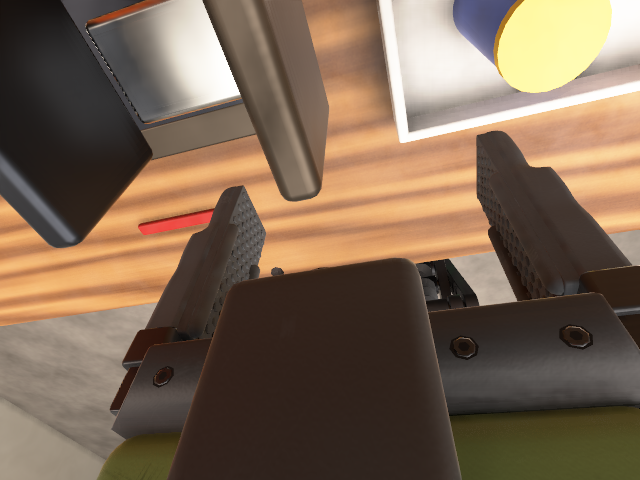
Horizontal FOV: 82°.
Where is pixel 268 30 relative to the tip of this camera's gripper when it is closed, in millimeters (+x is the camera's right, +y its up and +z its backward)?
(-38, 67, 1)

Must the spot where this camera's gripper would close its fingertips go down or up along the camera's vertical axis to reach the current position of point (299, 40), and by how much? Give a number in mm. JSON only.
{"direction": "up", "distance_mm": 94}

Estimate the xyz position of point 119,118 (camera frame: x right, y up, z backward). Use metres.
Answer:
(-0.161, 0.097, -0.295)

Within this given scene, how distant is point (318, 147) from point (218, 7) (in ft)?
0.287

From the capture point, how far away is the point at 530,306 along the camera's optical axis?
6.8 centimetres

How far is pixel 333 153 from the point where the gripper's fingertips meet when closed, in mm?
287

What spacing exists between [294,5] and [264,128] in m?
0.093

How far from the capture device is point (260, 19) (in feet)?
0.495

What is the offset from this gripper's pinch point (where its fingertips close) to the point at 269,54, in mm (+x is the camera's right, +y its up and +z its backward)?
(-38, 58, -3)

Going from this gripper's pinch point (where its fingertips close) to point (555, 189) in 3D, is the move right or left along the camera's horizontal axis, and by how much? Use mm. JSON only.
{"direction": "right", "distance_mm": 49}

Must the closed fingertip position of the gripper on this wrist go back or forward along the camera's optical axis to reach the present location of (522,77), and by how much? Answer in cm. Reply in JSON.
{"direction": "forward", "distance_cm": 7.1}

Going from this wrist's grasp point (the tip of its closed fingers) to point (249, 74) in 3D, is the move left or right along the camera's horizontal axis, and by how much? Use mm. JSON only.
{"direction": "left", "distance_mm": 48}

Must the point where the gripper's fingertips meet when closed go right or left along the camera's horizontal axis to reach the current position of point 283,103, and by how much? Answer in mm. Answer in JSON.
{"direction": "left", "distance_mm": 33}

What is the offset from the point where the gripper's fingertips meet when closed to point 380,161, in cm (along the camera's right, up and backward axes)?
(5.5, 7.1, -27.9)

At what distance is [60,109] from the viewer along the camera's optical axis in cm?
24.2

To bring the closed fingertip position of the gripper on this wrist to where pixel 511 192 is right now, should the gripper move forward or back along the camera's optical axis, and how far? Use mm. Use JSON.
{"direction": "back", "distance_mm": 48}

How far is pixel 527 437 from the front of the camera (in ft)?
0.170

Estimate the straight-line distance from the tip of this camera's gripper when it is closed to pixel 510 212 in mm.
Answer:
66

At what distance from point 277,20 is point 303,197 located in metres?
0.086

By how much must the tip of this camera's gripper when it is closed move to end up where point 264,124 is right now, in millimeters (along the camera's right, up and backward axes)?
(-43, 34, -22)
